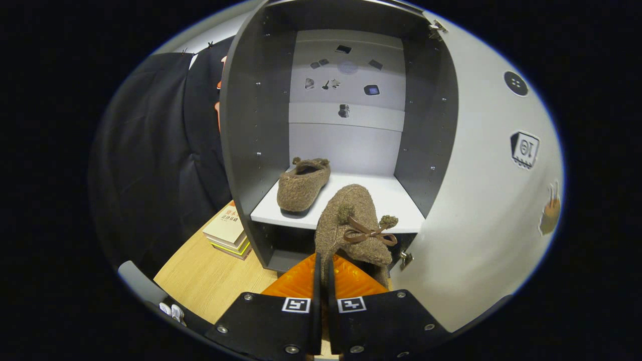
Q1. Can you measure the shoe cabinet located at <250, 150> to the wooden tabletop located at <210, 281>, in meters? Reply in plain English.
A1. distance from the shoe cabinet located at <250, 150> to the wooden tabletop located at <210, 281> is roughly 0.500 m

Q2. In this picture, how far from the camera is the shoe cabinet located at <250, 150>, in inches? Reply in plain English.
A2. Looking through the camera, the shoe cabinet located at <250, 150> is about 10.5 in away.

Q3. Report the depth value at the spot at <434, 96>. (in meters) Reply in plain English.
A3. Along the camera's viewing axis, the spot at <434, 96> is 0.228 m out.

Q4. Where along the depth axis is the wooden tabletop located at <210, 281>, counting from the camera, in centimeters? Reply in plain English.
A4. The distance from the camera to the wooden tabletop located at <210, 281> is 34.5 cm.

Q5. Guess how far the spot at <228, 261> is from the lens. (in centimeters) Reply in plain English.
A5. Looking through the camera, the spot at <228, 261> is about 44.2 cm away.

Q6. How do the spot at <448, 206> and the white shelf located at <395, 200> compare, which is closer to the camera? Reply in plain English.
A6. Between the spot at <448, 206> and the white shelf located at <395, 200>, the lens is nearest to the spot at <448, 206>.

